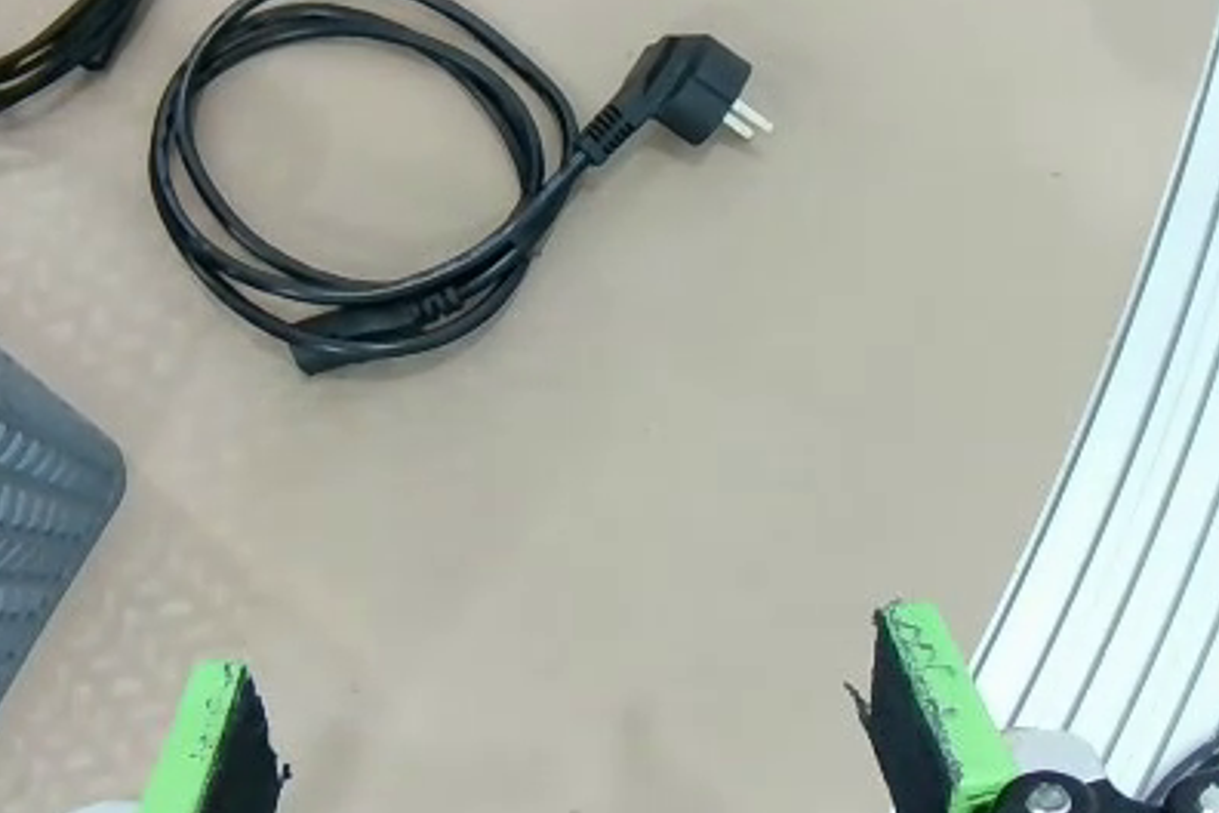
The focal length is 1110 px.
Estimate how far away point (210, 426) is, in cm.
39.0
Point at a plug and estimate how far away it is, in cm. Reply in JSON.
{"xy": [687, 81], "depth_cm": 38.7}
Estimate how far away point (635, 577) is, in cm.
37.5
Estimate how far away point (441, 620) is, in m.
0.372
